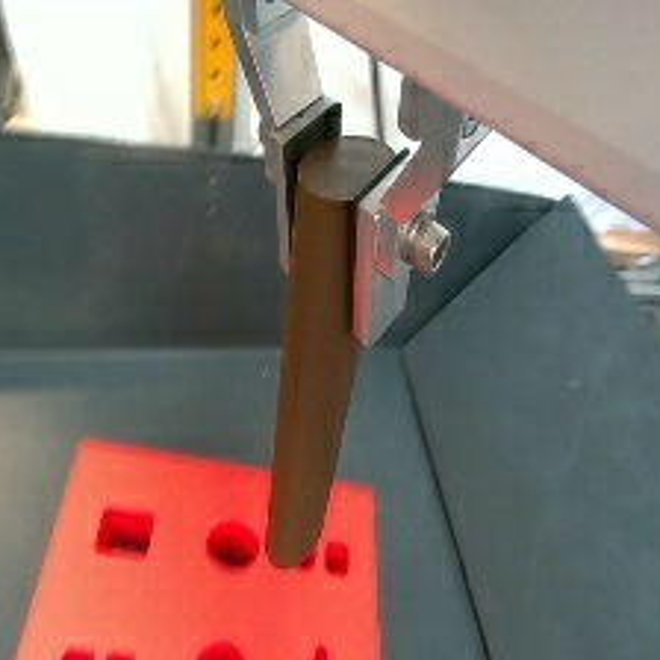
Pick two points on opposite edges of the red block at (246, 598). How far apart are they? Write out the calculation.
Physical span ≈ 22.5 cm
Opposite edges: (36, 598), (375, 598)
Span in pixels = 375 - 36 = 339 px
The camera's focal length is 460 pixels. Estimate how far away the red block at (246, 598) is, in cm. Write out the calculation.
Distance = focal length * physical span / span in pixels = 460 * 22.5 / 339 = 30.5 cm
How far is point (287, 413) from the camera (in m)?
0.171
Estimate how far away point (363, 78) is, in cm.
43.1
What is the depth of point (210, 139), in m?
0.425
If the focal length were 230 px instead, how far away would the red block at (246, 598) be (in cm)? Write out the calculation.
Distance = focal length * physical span / span in pixels = 230 * 22.5 / 339 = 15.3 cm
